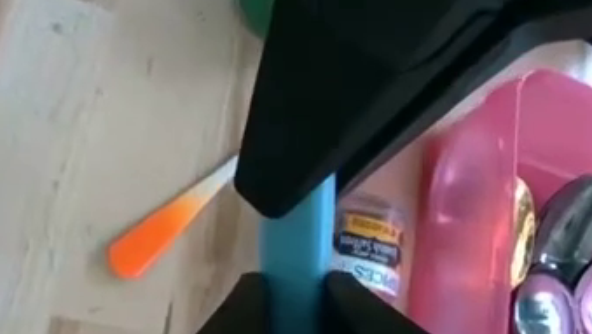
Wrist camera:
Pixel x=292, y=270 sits 104 mm from the camera.
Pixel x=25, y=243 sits 204 mm from the camera.
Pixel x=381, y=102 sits 97 mm from the camera.
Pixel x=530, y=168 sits 320 mm from the camera.
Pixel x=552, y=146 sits 300 mm from the camera.
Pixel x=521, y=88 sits 240 mm from the camera.
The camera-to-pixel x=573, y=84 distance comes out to 252 mm.
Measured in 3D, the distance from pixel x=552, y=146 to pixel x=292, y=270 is 238 mm.
